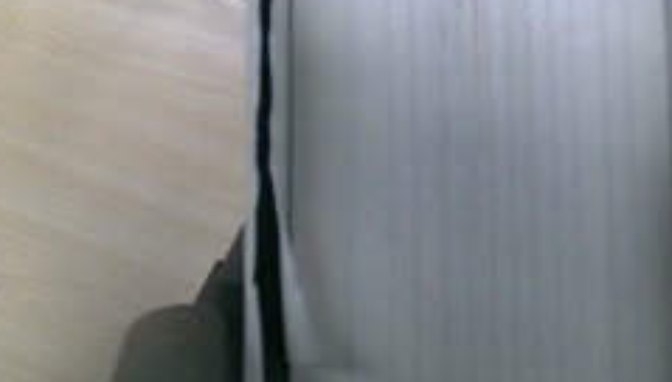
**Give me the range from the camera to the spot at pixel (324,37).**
0.069 m

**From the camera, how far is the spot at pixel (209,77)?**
0.302 m

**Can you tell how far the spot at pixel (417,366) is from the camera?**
0.067 m

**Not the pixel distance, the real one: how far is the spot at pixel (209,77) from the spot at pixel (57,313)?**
0.143 m

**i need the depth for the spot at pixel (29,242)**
0.318 m

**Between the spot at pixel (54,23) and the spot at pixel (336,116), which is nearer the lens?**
the spot at pixel (336,116)

